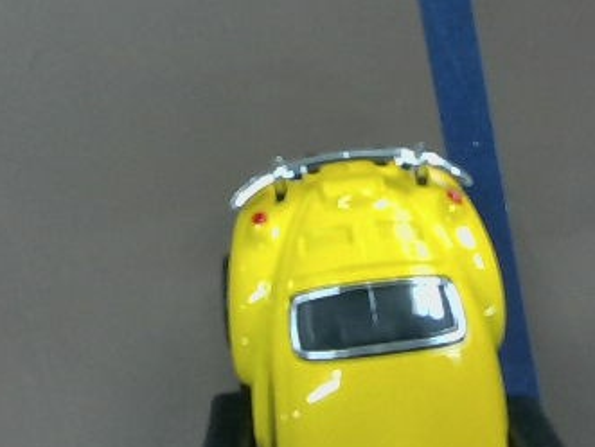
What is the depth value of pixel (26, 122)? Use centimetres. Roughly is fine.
16 cm.
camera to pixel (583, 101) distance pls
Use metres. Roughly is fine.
0.16 m or so.
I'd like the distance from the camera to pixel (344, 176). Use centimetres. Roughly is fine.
The camera is 14 cm from pixel (344, 176).
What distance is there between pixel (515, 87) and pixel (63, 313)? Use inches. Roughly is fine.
That's roughly 4 in.
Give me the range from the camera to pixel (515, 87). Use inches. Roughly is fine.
6 in or so.
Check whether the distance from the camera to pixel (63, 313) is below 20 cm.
Yes.
